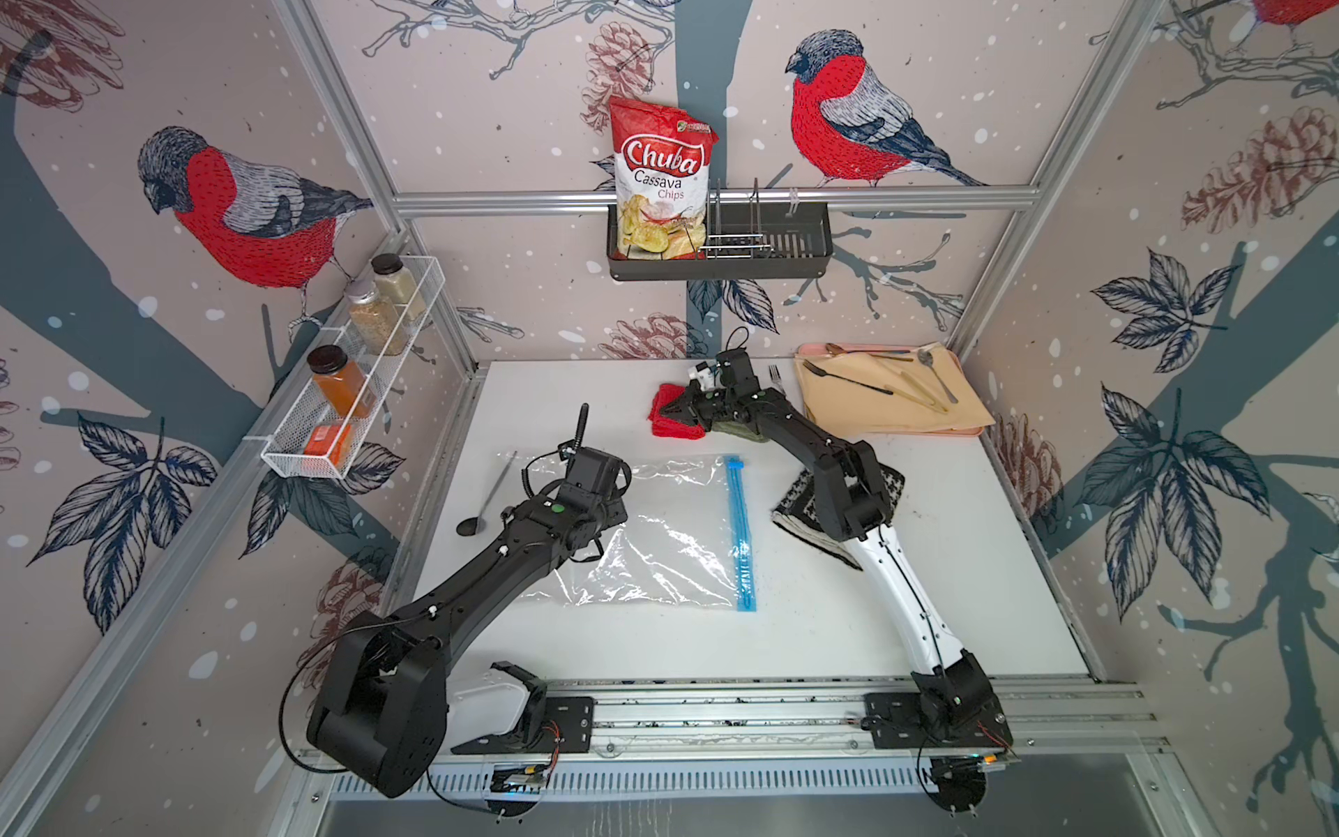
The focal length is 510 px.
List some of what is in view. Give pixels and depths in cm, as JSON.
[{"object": "black white houndstooth scarf", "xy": [798, 510], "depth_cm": 92.9}, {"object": "clear plastic vacuum bag", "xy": [682, 542], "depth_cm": 87.7}, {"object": "gold spoon", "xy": [833, 349], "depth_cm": 124.7}, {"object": "silver spoon", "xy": [925, 356], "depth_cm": 122.8}, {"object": "pink tray", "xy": [824, 348], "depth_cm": 125.3}, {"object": "beige cloth napkin", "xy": [921, 388], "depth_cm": 117.0}]
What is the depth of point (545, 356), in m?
1.282
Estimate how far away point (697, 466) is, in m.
0.999
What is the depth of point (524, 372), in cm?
123.3
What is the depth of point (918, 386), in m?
1.173
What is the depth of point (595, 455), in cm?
67.7
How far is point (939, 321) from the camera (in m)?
1.232
